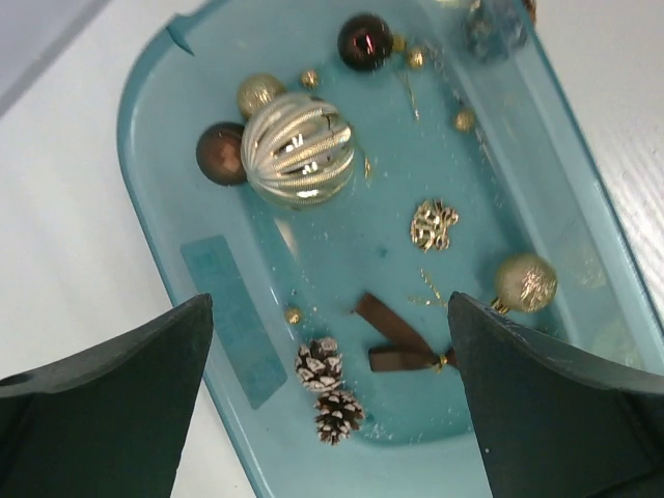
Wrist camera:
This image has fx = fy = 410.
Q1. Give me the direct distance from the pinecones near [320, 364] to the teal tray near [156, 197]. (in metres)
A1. Looks like 0.168 metres.

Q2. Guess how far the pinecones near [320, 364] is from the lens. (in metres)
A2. The camera is 0.309 metres from the pinecones near [320, 364].

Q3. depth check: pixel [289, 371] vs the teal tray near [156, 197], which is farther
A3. That would be pixel [289, 371].

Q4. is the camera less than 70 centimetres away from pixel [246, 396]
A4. yes

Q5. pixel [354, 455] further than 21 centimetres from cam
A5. yes

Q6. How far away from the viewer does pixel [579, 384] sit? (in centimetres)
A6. Somewhere near 6.9 centimetres.

